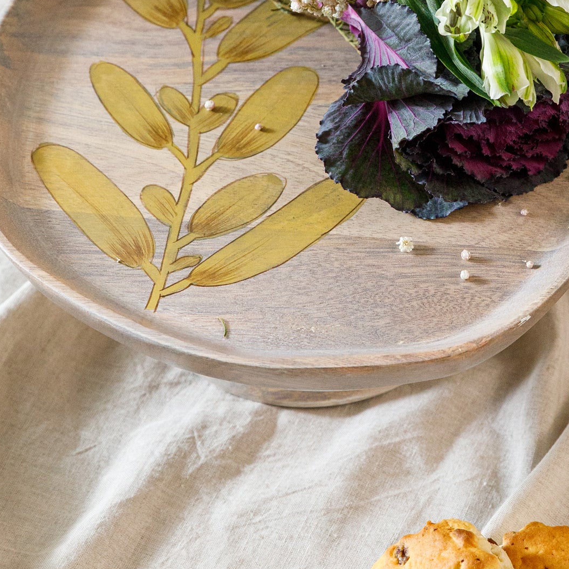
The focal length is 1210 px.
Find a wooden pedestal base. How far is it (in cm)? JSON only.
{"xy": [299, 395], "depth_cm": 51.3}
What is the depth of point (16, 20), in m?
0.557
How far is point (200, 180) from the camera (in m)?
0.496
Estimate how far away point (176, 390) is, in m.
0.543
